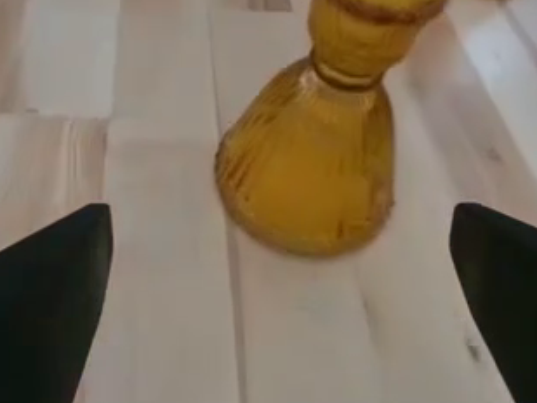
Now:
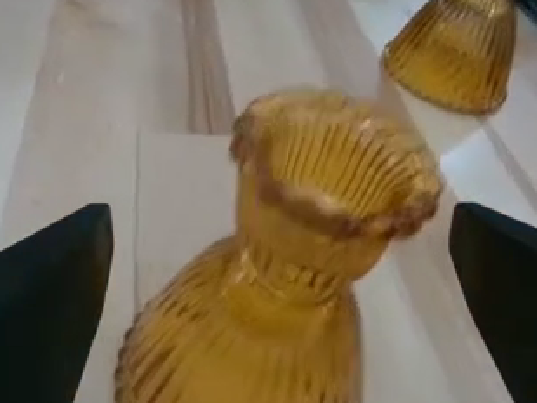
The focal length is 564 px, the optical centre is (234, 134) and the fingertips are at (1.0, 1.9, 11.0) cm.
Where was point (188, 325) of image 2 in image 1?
[264, 126]
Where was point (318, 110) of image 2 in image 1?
out of view
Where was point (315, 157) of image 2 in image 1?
out of view
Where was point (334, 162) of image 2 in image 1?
out of view
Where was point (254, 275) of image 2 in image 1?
[315, 79]
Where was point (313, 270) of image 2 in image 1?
[359, 57]
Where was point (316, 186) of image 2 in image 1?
out of view
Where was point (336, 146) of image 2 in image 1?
out of view
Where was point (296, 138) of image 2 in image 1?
out of view
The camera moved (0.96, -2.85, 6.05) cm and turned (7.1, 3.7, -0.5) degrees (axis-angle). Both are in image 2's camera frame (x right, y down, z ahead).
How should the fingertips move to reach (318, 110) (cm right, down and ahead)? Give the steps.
Same point in image 1: out of view, so can't triangulate
Estimated depth ≈ 10.8 cm
Right of the camera = (x − centre x) × depth ÷ focal length = (318 − 234) × 10.8 ÷ 564 = 1.6 cm
Down from the camera = (y − centre y) × depth ÷ focal length = (110 − 134) × 10.8 ÷ 564 = -0.5 cm
From the fingertips = (right, down, depth) − fingertips = (1.6, -0.5, 10.8) − (1.0, 1.9, 11.0) = (0.6, -2.4, -0.2) cm
Between the fingers? no
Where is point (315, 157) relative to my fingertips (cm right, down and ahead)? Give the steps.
Same point in image 1: out of view, so can't triangulate
Estimated depth ≈ 10.3 cm
Right of the camera = (x − centre x) × depth ÷ focal length = (315 − 234) × 10.3 ÷ 564 = 1.5 cm
Down from the camera = (y − centre y) × depth ÷ focal length = (157 − 134) × 10.3 ÷ 564 = 0.4 cm
From the fingertips = (right, down, depth) − fingertips = (1.5, 0.4, 10.3) − (1.0, 1.9, 11.0) = (0.5, -1.5, -0.7) cm
Between the fingers? maybe
